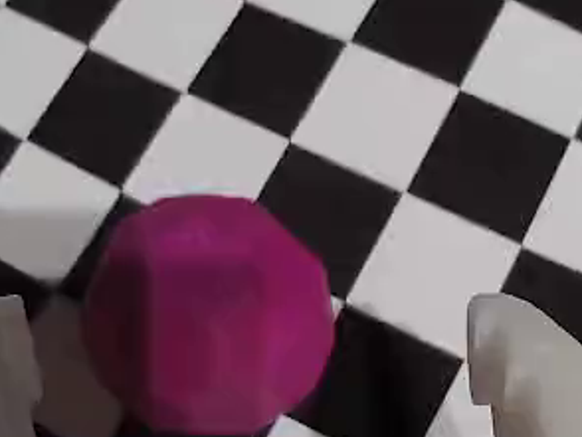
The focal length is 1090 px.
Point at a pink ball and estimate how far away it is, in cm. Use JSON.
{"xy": [208, 319], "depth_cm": 13.1}
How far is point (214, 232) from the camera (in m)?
0.136
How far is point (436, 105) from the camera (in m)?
0.178
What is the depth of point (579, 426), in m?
0.090
